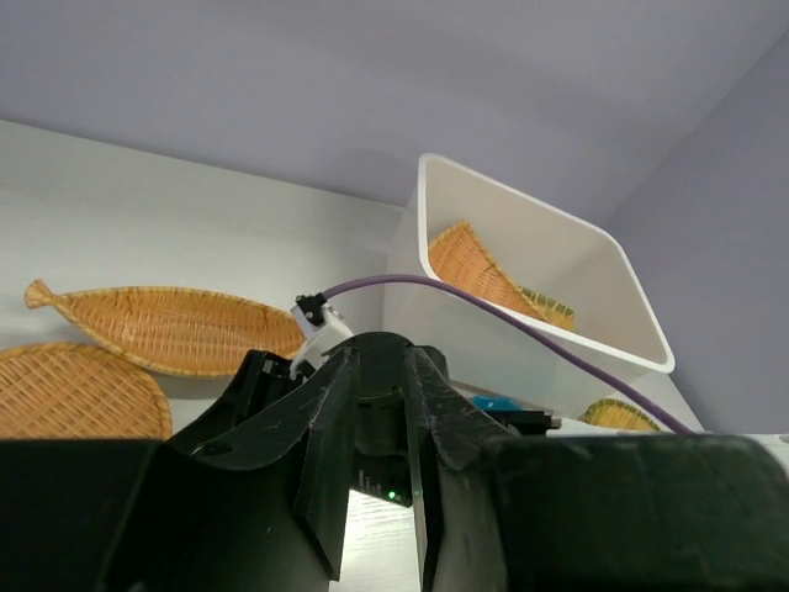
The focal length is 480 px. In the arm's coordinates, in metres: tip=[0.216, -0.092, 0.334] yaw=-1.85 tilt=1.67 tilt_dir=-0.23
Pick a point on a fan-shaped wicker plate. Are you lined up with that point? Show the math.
Fan-shaped wicker plate: pixel (62, 389)
Spot straight below the gripper: below the image
Offset right in the image ≈ -0.165 m
Offset up in the image ≈ 0.142 m
Image right, in the arm's axes = (cos(yaw), sin(yaw)) = (cos(-1.85), sin(-1.85)) = (-0.276, -0.961)
Image up, in the arm's axes = (-sin(yaw), cos(yaw)) = (0.961, -0.276)
Move = offset right × image right + offset up × image up = -0.165 × (-0.276, -0.961) + 0.142 × (0.961, -0.276) = (0.182, 0.119) m
Target = tip + move = (0.216, -0.092) + (0.182, 0.119) = (0.398, 0.027) m
Length of the move = √(0.182² + 0.119²) = 0.217 m
Lined up (within 0.02 m)? 0.217 ≥ 0.02, so no
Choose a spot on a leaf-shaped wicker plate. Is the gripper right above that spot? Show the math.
Leaf-shaped wicker plate: pixel (181, 332)
Spot straight below the gripper: below the image
Offset right in the image ≈ -0.094 m
Offset up in the image ≈ 0.235 m
Image right, in the arm's axes = (cos(yaw), sin(yaw)) = (cos(-1.85), sin(-1.85)) = (-0.276, -0.961)
Image up, in the arm's axes = (-sin(yaw), cos(yaw)) = (0.961, -0.276)
Move = offset right × image right + offset up × image up = -0.094 × (-0.276, -0.961) + 0.235 × (0.961, -0.276) = (0.252, 0.025) m
Target = tip + move = (0.216, -0.092) + (0.252, 0.025) = (0.468, -0.067) m
Length of the move = √(0.252² + 0.025²) = 0.253 m
Lined up (within 0.02 m)? 0.253 ≥ 0.02, so no
